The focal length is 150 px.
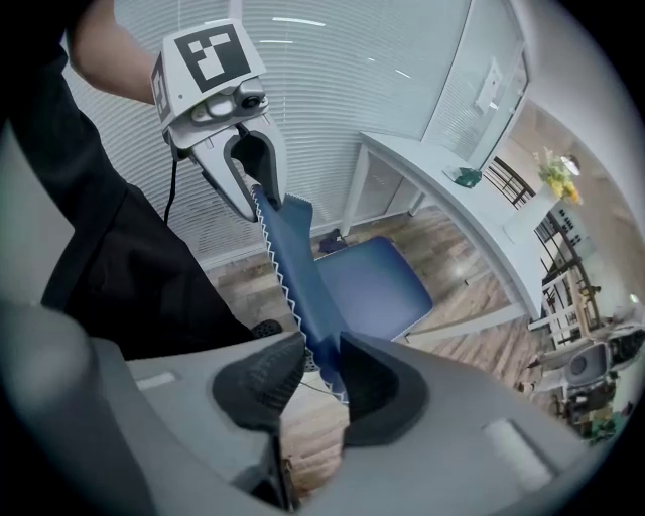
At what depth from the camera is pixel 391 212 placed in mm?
1423

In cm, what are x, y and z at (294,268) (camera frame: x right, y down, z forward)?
(-2.6, 0.9, 13.7)

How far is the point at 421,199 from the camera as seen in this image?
1.358 metres

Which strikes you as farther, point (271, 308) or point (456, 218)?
point (271, 308)

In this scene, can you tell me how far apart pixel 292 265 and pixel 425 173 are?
0.577 metres

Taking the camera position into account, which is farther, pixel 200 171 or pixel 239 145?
pixel 200 171

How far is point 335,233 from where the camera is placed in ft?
4.065

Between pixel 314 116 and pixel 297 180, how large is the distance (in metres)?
0.327

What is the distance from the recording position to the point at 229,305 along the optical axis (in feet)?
2.823

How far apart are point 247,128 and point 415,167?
57.5 cm

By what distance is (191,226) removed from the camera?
667mm

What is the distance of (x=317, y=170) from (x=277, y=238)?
29.76 inches

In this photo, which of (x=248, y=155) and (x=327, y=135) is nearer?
(x=248, y=155)

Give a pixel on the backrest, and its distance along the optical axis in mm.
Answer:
(292, 262), 139 mm

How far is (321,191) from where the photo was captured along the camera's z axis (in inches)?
34.73

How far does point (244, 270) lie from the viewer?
3.263 feet

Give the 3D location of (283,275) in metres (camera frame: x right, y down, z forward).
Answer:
(-0.035, 0.015, 0.132)

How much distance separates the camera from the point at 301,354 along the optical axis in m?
0.099
